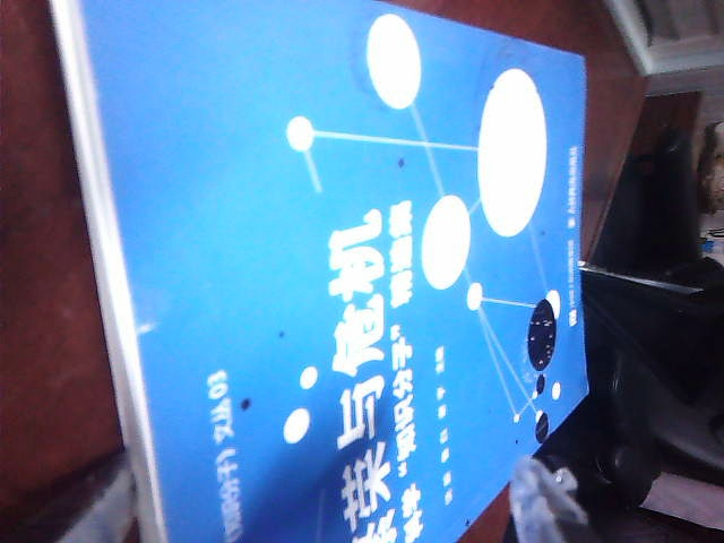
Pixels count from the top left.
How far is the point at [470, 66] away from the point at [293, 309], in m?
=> 0.105 m
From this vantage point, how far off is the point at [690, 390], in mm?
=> 239 mm
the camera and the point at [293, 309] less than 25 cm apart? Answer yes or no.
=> yes
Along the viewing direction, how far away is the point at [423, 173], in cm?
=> 15.7 cm
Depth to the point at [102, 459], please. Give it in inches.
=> 3.8 in
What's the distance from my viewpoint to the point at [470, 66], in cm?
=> 17.1 cm
